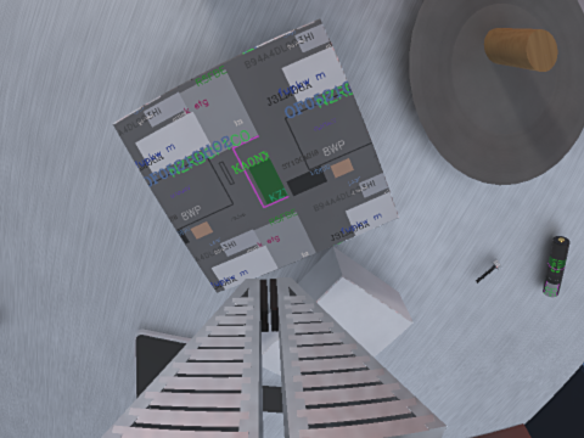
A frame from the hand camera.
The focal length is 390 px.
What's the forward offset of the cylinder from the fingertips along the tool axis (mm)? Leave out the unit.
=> 148
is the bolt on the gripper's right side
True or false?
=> True.
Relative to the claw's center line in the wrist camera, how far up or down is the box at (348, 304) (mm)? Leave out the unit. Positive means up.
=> -130
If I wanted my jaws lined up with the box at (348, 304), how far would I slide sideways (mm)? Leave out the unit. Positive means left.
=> -68
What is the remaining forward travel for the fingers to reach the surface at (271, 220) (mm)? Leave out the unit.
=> 138
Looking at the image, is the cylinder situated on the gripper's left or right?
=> right
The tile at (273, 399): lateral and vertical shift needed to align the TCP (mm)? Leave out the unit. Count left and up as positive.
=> -8, -311
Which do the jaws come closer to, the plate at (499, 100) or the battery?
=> plate
